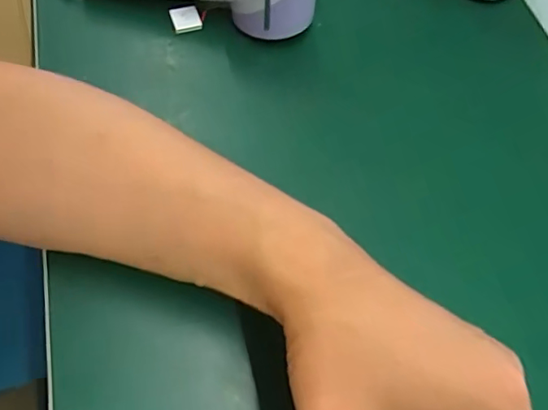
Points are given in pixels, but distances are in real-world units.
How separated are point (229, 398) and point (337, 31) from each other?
0.27 metres

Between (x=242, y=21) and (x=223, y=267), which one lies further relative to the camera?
(x=242, y=21)

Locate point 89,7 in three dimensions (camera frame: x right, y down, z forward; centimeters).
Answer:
(-14.4, -15.4, 39.6)

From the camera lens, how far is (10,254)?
937mm

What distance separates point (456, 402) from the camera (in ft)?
0.69

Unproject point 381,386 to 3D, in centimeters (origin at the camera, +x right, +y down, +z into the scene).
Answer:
(3.9, 6.6, 21.4)

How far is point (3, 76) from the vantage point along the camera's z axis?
27.5 centimetres

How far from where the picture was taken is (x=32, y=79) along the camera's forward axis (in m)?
0.28

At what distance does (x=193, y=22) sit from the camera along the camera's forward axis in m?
0.39

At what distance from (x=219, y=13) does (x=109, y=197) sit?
0.21m

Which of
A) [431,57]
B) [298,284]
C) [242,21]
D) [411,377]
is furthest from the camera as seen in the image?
[431,57]

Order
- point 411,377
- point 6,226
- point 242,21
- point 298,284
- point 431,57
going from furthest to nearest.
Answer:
point 431,57 → point 242,21 → point 6,226 → point 298,284 → point 411,377

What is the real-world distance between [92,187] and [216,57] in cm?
18.0

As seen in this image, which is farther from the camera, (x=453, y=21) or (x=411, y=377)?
(x=453, y=21)

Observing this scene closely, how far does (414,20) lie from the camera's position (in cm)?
43.0

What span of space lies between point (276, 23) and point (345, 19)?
0.07 m

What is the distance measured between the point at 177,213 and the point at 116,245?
0.131 feet

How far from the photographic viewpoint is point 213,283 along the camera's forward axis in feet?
0.86

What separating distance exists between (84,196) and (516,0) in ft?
1.27

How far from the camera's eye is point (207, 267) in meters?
0.25

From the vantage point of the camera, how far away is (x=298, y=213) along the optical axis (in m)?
0.26

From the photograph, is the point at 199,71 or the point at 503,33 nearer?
the point at 199,71

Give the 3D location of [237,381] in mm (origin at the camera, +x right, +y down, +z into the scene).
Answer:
(-20, 93, 297)
